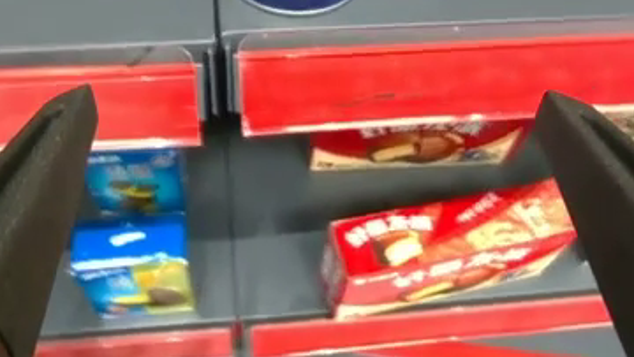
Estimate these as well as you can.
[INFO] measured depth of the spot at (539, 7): 262 mm
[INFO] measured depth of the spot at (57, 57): 231 mm
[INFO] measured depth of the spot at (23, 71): 232 mm
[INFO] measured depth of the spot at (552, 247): 569 mm
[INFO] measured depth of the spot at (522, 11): 260 mm
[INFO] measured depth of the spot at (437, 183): 685 mm
